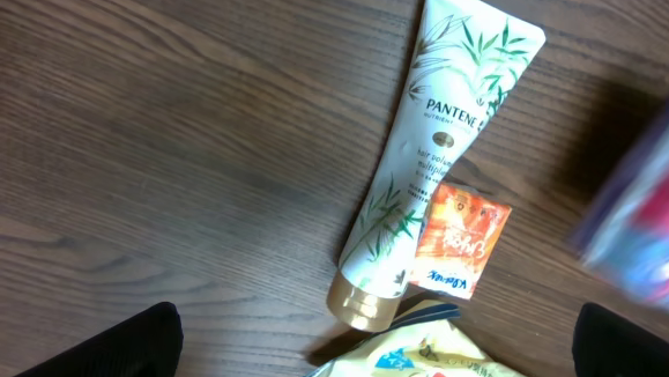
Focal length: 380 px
If you faced the camera, which of your ears, right or left, would be farther from the Pantene tube?
right
To set a cup down right next to the Pantene tube, which side of the image should it go on, left or right?
right
